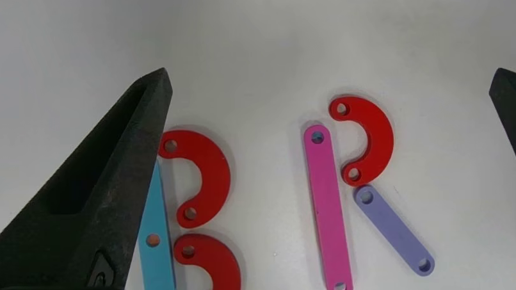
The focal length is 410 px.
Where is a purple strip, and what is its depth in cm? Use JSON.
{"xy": [395, 230], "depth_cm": 31.7}
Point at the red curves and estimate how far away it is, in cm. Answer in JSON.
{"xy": [207, 176], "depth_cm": 29.6}
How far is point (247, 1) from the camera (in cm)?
31.4
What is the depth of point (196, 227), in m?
0.294
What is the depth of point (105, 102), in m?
0.297
